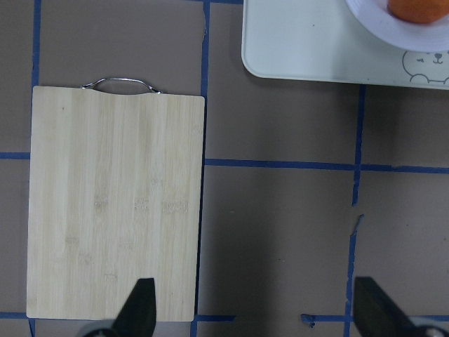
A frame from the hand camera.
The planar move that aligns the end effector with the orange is 23 centimetres right and 24 centimetres up.
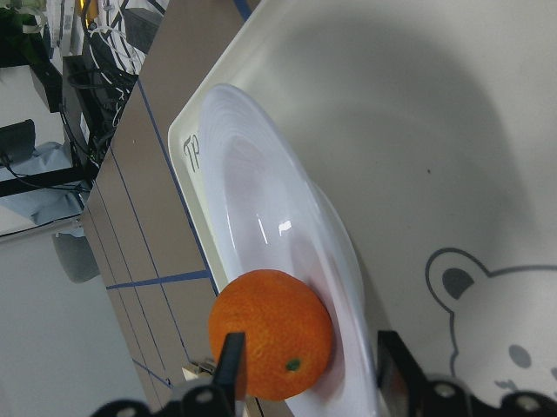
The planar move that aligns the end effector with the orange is 2 centimetres left and 1 centimetre up.
